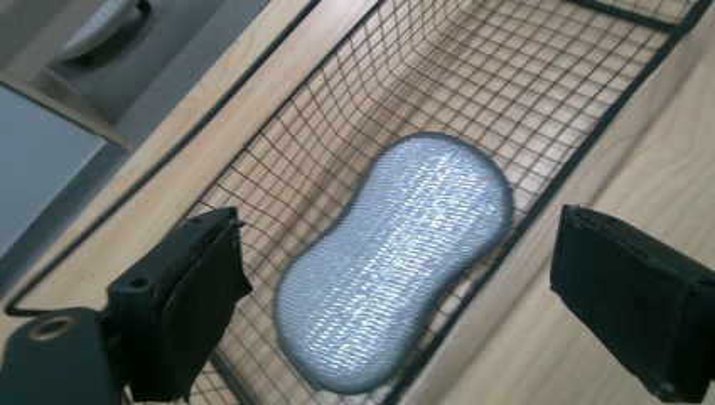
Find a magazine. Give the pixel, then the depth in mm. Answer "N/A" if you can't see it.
N/A
